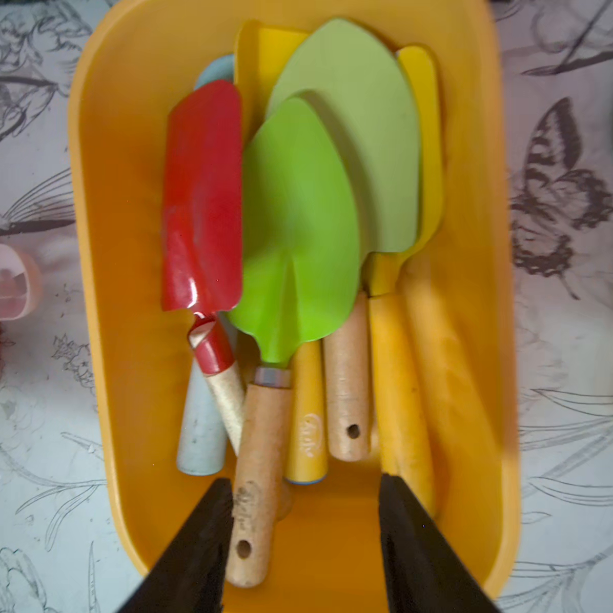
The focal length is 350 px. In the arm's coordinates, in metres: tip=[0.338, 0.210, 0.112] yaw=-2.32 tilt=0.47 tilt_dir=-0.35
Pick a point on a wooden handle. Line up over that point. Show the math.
Wooden handle: pixel (347, 353)
Spot straight below the gripper: (338, 407)
Offset right in the image ~ 0.004 m
Offset up in the image ~ 0.025 m
Image right, in the arm's axes = (cos(yaw), sin(yaw)) = (cos(-2.32), sin(-2.32)) = (-0.681, -0.732)
Image up, in the arm's axes = (-sin(yaw), cos(yaw)) = (0.732, -0.681)
Move = offset right * image right + offset up * image up = 0.004 * (-0.681, -0.732) + 0.025 * (0.732, -0.681) = (0.016, -0.020) m
Goal = tip + move = (0.338, 0.210) + (0.016, -0.020) = (0.354, 0.190) m
Length of the move = sqrt(0.016**2 + (-0.020)**2) = 0.026 m
Lined up before moving (within 0.02 m)? 0.026 >= 0.02, so no
